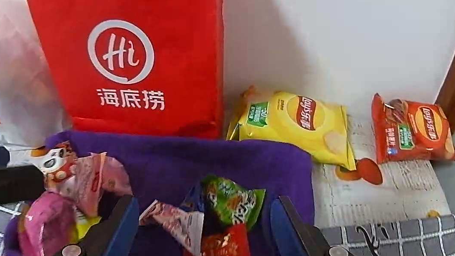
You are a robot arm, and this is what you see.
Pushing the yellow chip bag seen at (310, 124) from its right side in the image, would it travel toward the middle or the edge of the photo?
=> The middle
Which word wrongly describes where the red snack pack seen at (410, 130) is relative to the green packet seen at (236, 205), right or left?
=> Left
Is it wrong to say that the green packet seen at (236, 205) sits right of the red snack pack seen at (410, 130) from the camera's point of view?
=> Yes
